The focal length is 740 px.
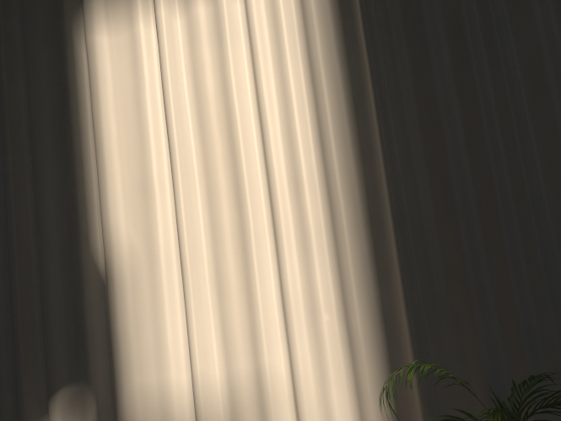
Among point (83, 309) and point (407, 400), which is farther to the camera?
point (83, 309)

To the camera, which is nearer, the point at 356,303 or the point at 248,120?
the point at 356,303

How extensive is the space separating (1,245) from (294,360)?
2431 mm

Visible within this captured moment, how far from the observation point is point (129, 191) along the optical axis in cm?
508

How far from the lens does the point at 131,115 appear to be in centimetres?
519

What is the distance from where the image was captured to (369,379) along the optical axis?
13.9 feet

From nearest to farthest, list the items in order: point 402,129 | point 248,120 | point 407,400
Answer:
point 407,400
point 402,129
point 248,120

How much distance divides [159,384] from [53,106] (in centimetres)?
219

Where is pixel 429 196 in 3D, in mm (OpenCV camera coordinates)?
(867, -79, 4383)

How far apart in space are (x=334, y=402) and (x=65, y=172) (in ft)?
8.28

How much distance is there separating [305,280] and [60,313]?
1.79m

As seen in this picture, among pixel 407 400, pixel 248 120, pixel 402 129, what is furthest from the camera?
pixel 248 120

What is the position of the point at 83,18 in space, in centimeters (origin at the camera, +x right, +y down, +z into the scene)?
(-142, -138, 542)

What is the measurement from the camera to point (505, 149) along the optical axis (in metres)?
4.26

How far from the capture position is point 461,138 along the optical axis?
4.37 meters

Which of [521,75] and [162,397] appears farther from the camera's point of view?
[162,397]

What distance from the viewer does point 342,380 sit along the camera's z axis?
171 inches

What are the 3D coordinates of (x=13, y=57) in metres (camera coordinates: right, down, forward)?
(-2.03, -1.15, 5.66)

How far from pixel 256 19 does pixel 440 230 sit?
1843 mm

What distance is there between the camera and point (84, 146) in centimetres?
529

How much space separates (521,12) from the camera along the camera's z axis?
4401 millimetres

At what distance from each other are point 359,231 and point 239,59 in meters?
1.44

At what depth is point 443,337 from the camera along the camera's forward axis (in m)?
4.19
